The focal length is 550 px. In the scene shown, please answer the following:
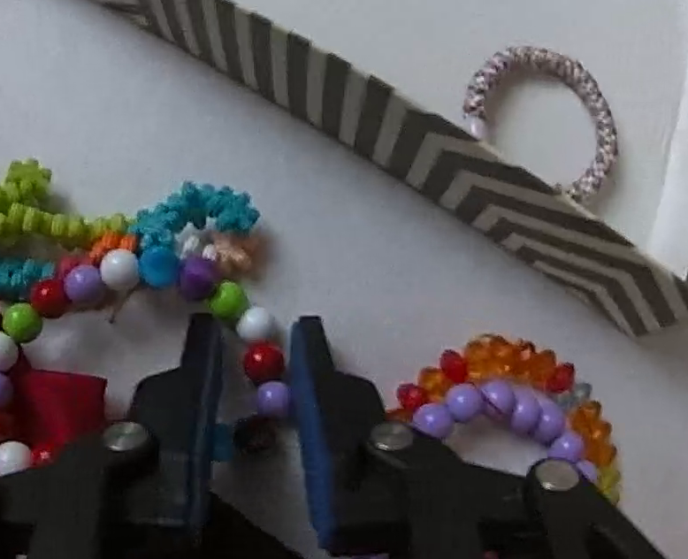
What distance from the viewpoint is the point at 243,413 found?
0.421 feet

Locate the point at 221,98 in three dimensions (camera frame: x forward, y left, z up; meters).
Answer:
(0.150, 0.036, 0.053)

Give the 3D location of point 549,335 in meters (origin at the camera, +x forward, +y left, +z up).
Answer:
(0.144, -0.058, -0.017)

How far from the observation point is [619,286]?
5.01 inches

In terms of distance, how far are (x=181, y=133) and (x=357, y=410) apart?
3.76 inches

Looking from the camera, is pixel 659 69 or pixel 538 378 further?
pixel 659 69

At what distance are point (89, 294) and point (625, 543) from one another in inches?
4.57

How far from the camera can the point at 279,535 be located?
0.121 metres

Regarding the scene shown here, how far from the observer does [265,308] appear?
136 millimetres

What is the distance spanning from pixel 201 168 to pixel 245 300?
4.3 cm

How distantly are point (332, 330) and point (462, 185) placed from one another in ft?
0.159

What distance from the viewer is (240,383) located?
13.0cm

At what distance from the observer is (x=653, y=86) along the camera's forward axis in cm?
17.5

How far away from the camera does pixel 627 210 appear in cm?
15.7

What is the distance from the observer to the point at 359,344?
136mm

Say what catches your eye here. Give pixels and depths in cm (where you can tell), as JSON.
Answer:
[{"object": "lilac-and-white braided ring bracelet", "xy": [591, 119]}, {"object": "round-bead necklace", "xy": [95, 287]}, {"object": "grey-and-cream striped tray", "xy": [272, 66], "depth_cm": 13.2}, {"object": "orange faceted-bead bracelet", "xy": [502, 358]}, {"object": "lilac round-bead bracelet", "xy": [502, 407]}]

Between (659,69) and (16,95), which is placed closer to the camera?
(16,95)

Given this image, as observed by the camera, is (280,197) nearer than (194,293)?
No
